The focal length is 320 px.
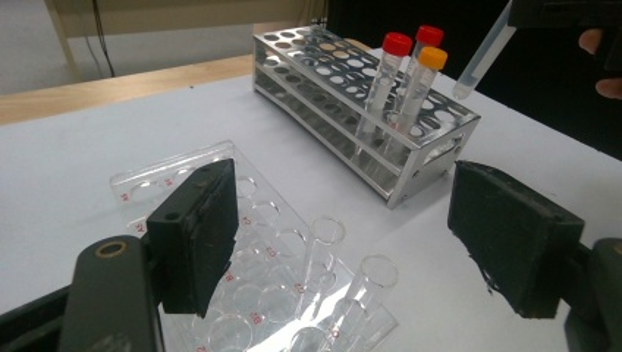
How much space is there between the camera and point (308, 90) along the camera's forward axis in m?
0.34

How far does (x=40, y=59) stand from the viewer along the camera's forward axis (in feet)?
5.80

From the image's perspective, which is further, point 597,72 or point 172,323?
point 597,72

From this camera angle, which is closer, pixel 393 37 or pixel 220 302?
pixel 220 302

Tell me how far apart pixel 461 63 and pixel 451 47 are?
7.2cm

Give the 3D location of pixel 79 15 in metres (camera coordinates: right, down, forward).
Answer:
(-0.885, -0.616, 1.209)

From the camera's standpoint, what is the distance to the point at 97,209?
9.83 inches

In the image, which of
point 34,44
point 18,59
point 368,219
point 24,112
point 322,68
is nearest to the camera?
point 368,219

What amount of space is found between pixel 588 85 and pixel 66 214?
3.780 ft

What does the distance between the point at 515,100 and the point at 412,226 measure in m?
0.96

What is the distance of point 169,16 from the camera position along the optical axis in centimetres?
139.6

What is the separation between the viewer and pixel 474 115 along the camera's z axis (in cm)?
29.8

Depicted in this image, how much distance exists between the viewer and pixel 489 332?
0.720 feet

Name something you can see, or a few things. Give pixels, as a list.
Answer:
- clear rack (248, 294)

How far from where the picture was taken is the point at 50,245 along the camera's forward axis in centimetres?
22.2

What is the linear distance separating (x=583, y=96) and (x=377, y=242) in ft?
3.15

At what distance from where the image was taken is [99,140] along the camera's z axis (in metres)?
0.31

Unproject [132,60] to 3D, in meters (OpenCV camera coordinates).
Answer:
(-1.057, -0.684, 1.875)
